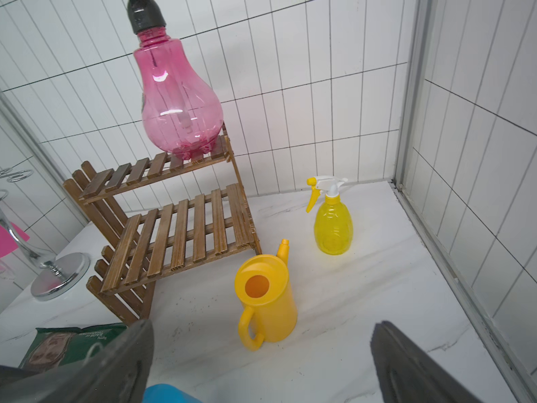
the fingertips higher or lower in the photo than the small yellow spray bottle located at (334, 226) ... lower
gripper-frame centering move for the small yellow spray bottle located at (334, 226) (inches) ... right: 5.9, down: 6.7
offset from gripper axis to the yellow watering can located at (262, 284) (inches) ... left: 0.1, down: 8.0
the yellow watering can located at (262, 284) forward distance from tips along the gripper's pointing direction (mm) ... 230
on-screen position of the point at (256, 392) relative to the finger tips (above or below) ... below
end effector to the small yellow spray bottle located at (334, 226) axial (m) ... 0.356
